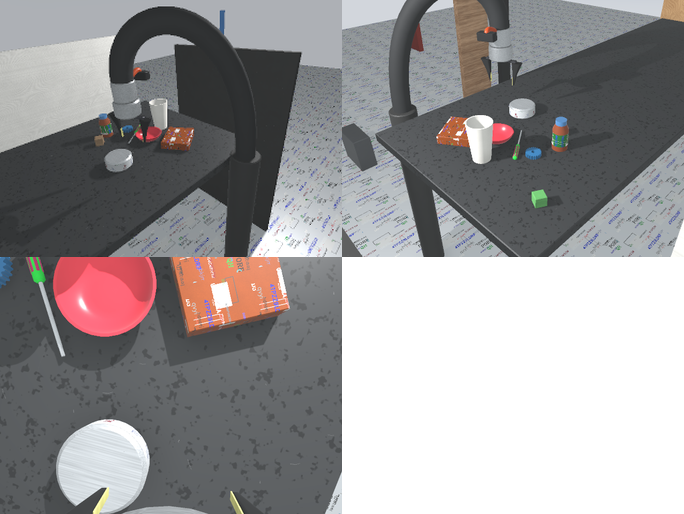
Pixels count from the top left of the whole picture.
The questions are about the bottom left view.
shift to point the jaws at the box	5.3cm to the right, 15.4cm up
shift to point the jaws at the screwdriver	13.2cm to the left, 17.2cm up
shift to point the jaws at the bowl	6.8cm to the left, 16.1cm up
